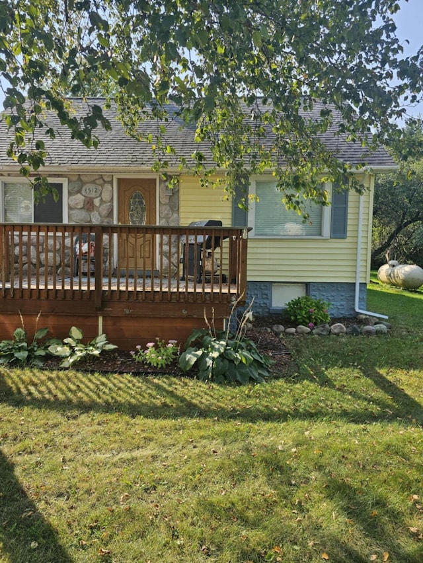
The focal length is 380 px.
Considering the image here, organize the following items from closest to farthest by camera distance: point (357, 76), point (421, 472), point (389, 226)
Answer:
point (421, 472) → point (357, 76) → point (389, 226)

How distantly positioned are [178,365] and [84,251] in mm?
3469

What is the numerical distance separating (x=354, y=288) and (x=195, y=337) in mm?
4193

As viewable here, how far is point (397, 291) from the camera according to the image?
12.3 m

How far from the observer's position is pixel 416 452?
2764 mm

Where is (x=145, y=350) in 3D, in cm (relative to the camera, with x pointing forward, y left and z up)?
(491, 86, -90)

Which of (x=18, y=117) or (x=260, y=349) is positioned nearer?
(x=18, y=117)

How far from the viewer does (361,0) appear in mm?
2811

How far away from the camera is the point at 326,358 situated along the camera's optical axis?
5.05 m

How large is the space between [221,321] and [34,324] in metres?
2.44

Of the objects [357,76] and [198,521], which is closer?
[198,521]

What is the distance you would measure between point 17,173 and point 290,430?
268 inches

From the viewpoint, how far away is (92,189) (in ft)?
24.1

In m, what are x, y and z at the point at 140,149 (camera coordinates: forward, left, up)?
(7.59, 1.42, 2.65)

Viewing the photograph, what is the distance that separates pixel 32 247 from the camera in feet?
22.2

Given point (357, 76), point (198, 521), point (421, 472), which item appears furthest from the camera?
point (357, 76)

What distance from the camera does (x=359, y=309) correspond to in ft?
24.5

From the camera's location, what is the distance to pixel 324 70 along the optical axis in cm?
310

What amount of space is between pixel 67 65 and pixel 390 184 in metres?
17.3

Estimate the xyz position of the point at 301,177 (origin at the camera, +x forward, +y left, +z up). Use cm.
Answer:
(385, -92, 106)

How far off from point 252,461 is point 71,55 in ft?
9.59

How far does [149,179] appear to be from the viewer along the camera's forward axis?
7.35 metres

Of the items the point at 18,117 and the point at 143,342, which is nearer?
the point at 18,117
